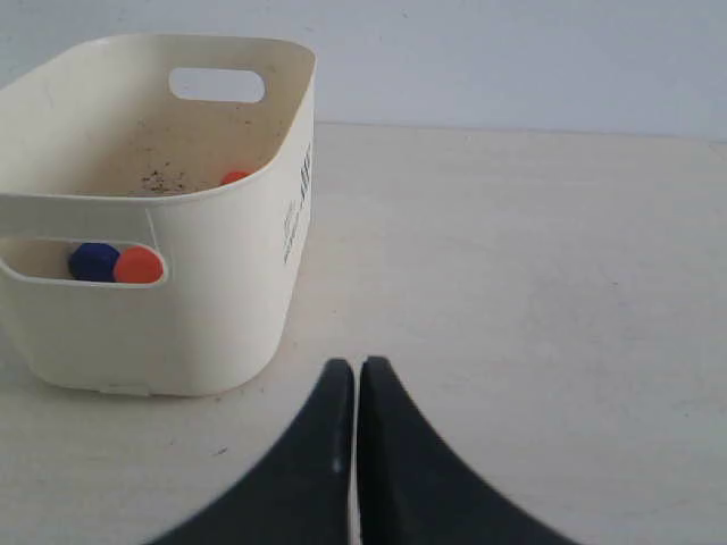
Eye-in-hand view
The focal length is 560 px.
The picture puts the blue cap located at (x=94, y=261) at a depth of 0.40 metres.
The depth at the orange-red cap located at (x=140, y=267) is 0.38 metres.
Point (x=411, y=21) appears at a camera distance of 0.58 metres.
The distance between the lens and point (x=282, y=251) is 0.33 metres.
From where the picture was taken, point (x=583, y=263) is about 0.43 metres away.
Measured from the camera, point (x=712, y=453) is 0.30 metres away.
